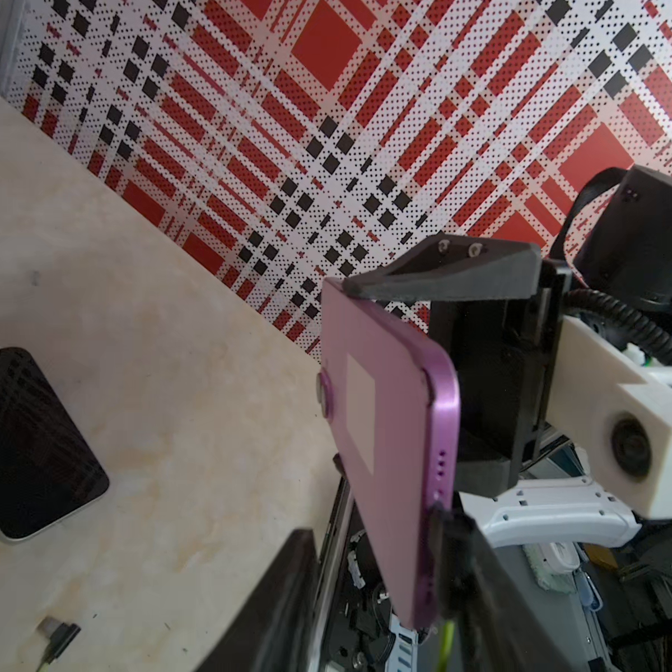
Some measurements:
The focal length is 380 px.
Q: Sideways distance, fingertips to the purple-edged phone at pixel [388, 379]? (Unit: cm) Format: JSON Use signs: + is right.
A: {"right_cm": 0.2}
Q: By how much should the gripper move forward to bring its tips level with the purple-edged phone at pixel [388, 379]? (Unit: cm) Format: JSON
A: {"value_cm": 2.6}
